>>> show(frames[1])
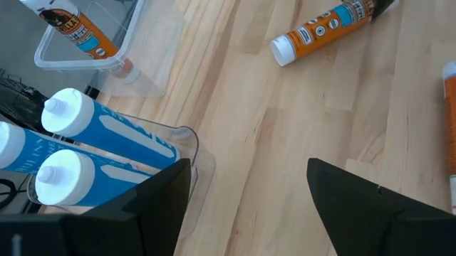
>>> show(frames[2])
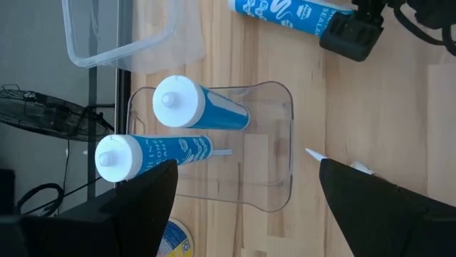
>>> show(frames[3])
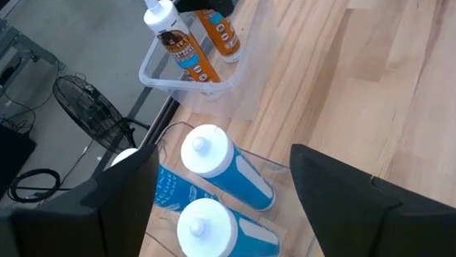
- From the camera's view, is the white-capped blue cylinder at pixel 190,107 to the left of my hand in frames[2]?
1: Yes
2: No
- 1
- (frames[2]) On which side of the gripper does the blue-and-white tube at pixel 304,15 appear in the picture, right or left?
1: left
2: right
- 2
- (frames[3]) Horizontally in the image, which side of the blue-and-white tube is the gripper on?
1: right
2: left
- 1
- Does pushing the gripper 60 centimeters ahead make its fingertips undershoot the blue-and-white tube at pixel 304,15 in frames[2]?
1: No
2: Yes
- 1
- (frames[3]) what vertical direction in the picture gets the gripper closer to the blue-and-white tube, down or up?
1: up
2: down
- 2
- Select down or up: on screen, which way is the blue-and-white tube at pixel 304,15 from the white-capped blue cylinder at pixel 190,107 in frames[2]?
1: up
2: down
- 1
